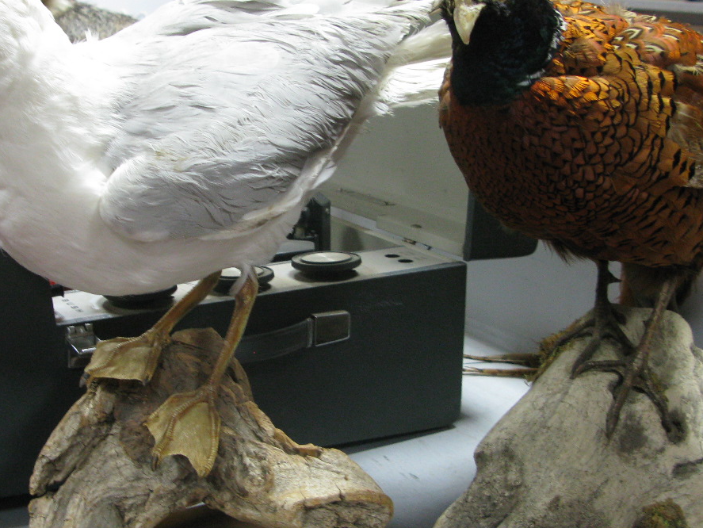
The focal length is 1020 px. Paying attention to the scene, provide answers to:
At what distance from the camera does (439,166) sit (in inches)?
51.6

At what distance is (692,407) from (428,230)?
0.48 meters

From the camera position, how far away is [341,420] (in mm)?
1170

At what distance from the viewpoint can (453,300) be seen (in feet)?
3.93

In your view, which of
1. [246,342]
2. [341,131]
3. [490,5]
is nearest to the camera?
[490,5]

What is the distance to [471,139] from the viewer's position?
0.80 meters

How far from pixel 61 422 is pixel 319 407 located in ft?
1.06

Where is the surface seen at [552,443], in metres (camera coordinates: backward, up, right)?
(-0.90, -0.16, 0.18)

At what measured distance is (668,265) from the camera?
916mm

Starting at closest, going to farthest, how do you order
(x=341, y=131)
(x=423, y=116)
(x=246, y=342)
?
1. (x=341, y=131)
2. (x=246, y=342)
3. (x=423, y=116)

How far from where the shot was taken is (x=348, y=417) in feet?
3.85

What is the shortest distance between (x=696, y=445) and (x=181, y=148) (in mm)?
515

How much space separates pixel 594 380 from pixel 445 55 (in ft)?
1.06

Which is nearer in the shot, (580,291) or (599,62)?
(599,62)

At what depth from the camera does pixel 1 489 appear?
1004 millimetres

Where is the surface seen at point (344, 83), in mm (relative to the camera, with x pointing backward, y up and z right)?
(-846, 149, -6)

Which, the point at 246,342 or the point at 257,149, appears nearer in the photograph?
the point at 257,149

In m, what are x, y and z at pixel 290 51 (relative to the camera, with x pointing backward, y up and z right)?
(-0.83, 0.17, -0.05)

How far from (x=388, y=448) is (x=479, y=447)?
0.29 metres

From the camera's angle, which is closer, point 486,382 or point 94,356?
point 94,356

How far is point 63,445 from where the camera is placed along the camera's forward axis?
905 millimetres

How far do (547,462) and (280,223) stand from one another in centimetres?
31

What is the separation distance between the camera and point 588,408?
2.99 ft
